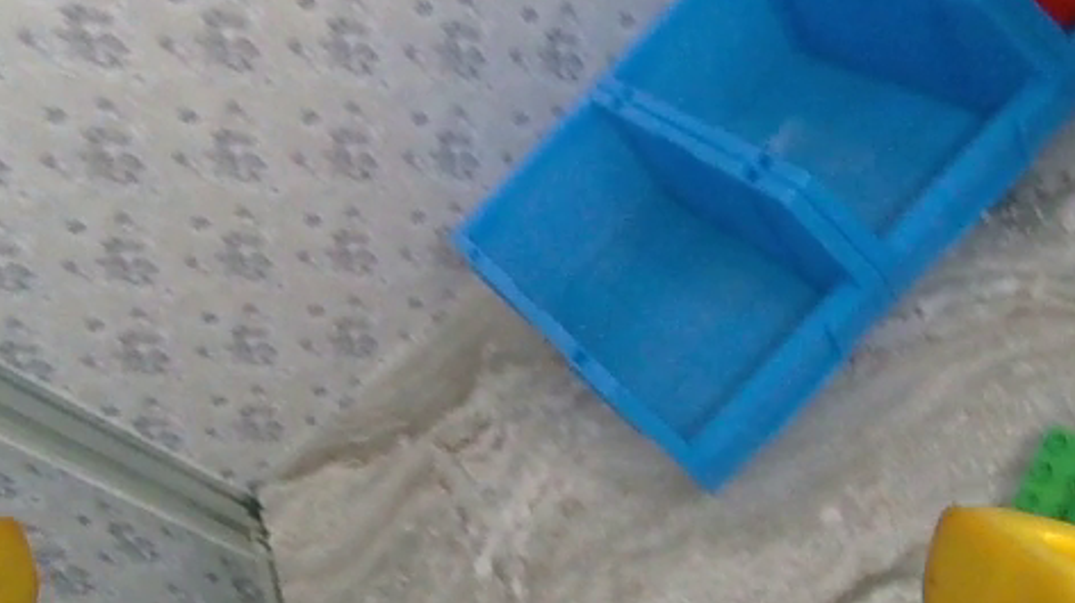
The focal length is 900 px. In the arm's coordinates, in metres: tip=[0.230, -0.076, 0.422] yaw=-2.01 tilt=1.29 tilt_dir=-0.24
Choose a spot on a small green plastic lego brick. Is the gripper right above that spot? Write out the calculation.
Small green plastic lego brick: at (1067, 465)
Going straight down, the gripper lands: below the picture
Error right in the picture ≈ 0.060 m
Error up in the picture ≈ 0.171 m
Picture right, in the arm's axes = (cos(yaw), sin(yaw)) = (cos(-2.01), sin(-2.01)) = (-0.425, -0.905)
Picture up, in the arm's axes = (-sin(yaw), cos(yaw)) = (0.905, -0.425)
Move = error right × picture right + error up × picture up = 0.060 × (-0.425, -0.905) + 0.171 × (0.905, -0.425) = (0.129, -0.127) m
Target = tip + move = (0.230, -0.076) + (0.129, -0.127) = (0.359, -0.203) m
Length of the move = √(0.129² + (-0.127)²) = 0.181 m
Lined up (within 0.02 m)? 0.181 ≥ 0.02, so no
